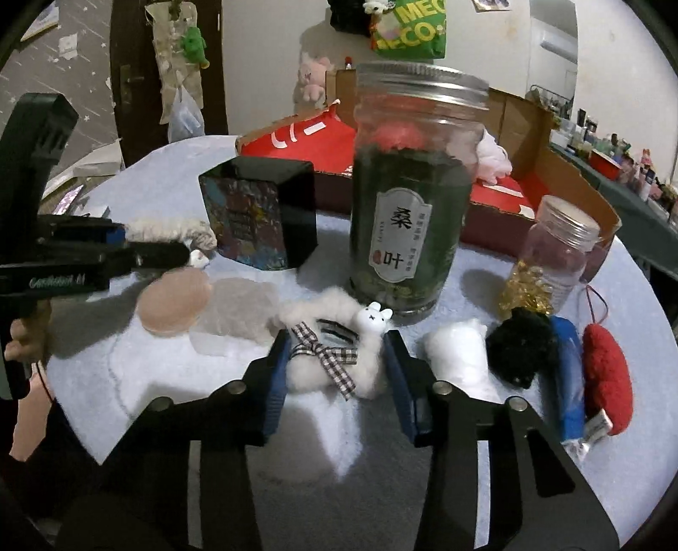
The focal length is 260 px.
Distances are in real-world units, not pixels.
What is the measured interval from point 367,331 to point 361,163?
0.245 feet

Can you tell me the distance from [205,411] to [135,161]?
1389mm

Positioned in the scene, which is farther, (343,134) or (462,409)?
(343,134)

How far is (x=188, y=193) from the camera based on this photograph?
0.885 feet

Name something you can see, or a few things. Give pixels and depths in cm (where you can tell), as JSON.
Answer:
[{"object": "clear packet", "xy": [237, 313]}, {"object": "black pompom", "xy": [522, 346], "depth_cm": 10.2}, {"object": "black patterned box", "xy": [263, 215], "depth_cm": 14.4}, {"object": "blue tube", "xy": [569, 374]}, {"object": "white fluffy hair clip", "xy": [331, 348], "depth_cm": 11.0}, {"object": "pink puff", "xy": [173, 302], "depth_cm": 13.6}]

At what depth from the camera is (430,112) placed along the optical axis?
7.2 cm

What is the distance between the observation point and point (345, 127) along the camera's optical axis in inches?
15.46

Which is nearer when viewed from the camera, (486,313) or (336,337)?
(336,337)

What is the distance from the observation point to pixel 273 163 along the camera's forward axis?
151mm

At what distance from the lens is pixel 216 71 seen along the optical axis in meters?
1.141

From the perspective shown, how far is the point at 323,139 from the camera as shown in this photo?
1.107ft

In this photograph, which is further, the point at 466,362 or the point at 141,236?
the point at 141,236

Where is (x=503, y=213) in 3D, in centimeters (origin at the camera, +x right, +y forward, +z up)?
(11.8, 15.7, 4.4)

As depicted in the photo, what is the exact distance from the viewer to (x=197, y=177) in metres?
0.309

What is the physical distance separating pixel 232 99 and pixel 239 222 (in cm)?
173.5

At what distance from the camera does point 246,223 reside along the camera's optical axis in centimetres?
15.5

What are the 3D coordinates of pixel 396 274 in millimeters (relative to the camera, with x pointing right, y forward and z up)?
(26, 119, 1)

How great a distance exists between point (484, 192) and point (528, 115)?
180 mm
